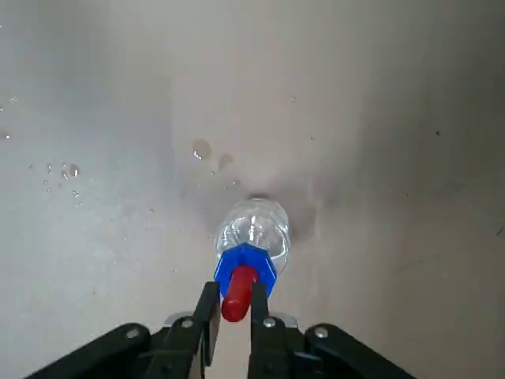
Input: What's the left-right separation from the fingertips to the bottle at (256,223)? Round it.
Output: Right: 1 centimetre.
Input: What distance along the pointing axis separates the jaws from the bottle at (256,223)? Round it.
Output: Approximately 7 centimetres.
Input: In the wrist cam, what up/down offset separates the end effector's pointing axis from the bottle at (256,223)? Round it.
Output: Up: 2 centimetres.
